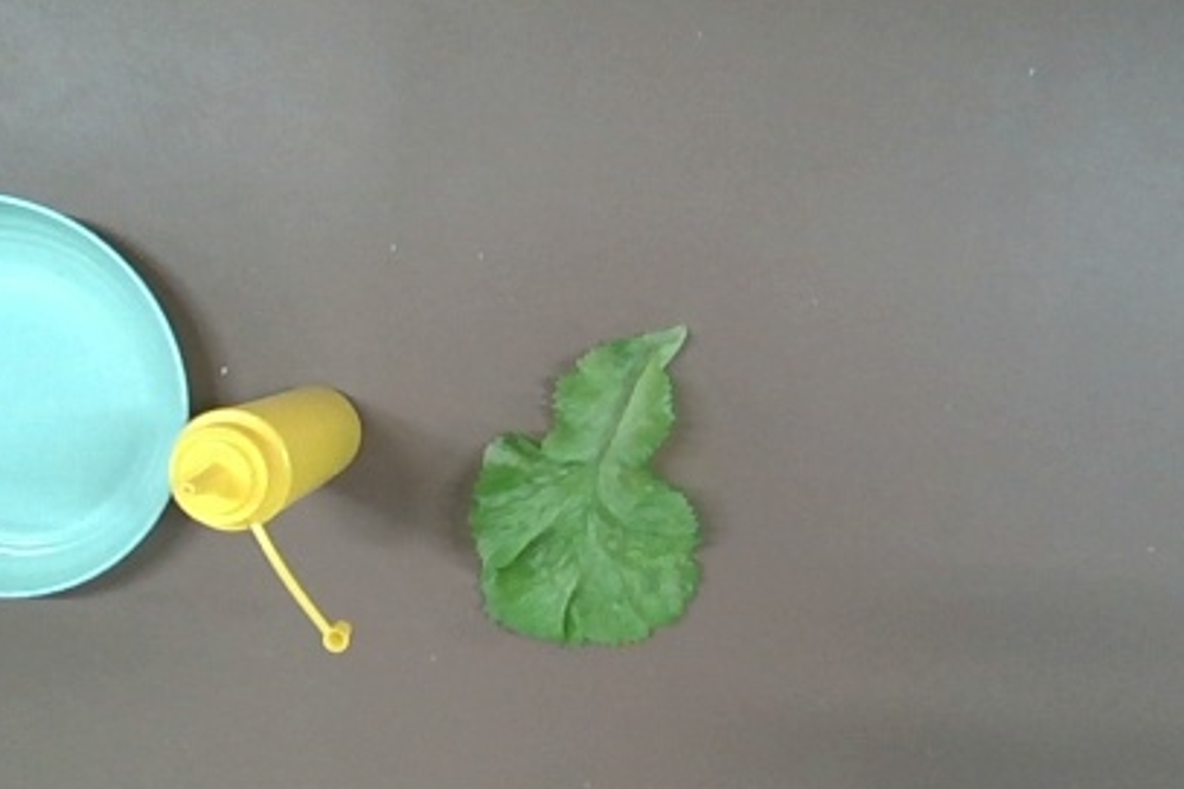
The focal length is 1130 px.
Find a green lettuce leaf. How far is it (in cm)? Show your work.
Position in the image: (586, 540)
Edge pixels: (574, 367), (594, 643)
Span in the image = sqrt((594 - 574)^2 + (643 - 367)^2) = 277 px
Real span: about 14.2 cm
Distance = focal length * real span / span in the image = 1130 * 14.2 / 277 = 57.9 cm
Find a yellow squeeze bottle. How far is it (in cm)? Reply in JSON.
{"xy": [245, 461], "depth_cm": 41.7}
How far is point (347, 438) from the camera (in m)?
0.534
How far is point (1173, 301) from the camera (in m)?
0.546
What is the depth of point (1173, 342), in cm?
55.0
